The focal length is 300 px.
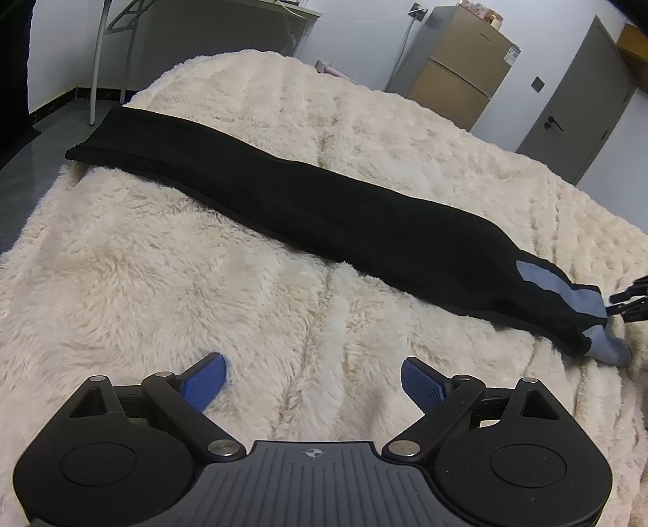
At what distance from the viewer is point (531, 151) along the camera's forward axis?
5.097 ft

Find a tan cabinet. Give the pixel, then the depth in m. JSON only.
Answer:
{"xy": [462, 69], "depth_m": 0.951}

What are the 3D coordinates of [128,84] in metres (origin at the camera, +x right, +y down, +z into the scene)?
(-1.045, -1.163, 1.189)

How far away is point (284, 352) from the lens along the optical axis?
0.166m

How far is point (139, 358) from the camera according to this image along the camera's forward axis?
0.122 meters

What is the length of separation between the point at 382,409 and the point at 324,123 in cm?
38.1

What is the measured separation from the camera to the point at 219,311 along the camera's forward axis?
0.538 feet

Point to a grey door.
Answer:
(579, 101)

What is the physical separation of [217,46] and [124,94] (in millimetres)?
612

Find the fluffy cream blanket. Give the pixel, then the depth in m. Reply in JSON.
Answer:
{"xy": [162, 304], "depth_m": 0.148}

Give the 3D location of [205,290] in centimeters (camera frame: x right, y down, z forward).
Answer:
(-6.2, 0.0, 16.8)

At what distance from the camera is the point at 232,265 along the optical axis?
0.190 metres

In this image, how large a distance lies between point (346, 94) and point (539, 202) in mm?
536

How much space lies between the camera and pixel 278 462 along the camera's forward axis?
0.186ft

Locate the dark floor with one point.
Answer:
(24,162)

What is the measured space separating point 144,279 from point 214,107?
267 millimetres

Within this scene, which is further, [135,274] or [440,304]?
[440,304]

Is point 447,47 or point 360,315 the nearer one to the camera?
point 360,315

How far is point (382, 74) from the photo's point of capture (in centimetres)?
131.4

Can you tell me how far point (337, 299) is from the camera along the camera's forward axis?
20.5 cm

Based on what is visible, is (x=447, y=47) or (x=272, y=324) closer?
(x=272, y=324)
